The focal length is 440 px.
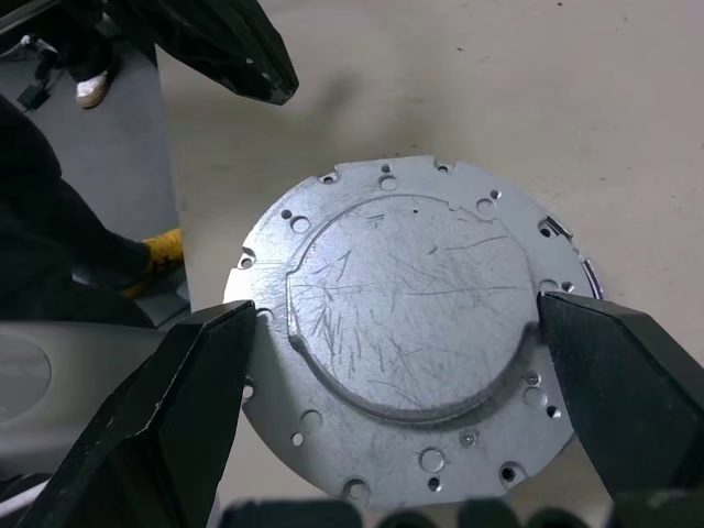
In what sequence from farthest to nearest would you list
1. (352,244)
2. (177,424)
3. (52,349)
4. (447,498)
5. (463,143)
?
(52,349), (463,143), (352,244), (447,498), (177,424)

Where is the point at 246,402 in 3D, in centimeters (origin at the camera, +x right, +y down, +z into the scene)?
(-2.2, 2.9, 9.3)

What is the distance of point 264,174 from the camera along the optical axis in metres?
0.180

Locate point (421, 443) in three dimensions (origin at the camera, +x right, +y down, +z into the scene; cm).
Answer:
(1.5, 3.5, 8.7)

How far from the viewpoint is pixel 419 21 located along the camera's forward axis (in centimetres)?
20.6

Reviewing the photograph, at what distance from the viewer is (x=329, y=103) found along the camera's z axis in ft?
0.628

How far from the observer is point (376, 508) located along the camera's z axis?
83 millimetres

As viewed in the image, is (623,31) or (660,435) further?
(623,31)

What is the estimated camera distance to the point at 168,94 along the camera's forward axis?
21.5cm

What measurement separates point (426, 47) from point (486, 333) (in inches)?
6.11

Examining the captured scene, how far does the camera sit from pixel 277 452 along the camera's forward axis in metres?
0.088

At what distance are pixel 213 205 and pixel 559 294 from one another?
13.5 cm

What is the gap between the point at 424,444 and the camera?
86 millimetres

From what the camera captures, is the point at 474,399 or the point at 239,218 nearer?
the point at 474,399

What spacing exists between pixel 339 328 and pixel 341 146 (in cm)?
10.6

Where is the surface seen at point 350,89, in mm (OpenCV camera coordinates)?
(1, -79, 194)

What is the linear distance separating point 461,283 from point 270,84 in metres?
0.093

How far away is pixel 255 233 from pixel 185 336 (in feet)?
0.125

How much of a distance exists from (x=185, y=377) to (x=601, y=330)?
0.070 m

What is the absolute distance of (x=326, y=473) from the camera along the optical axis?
8.6cm

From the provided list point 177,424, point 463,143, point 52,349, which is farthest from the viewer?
point 52,349

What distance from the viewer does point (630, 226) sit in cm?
14.1

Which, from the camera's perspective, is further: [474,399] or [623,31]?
[623,31]
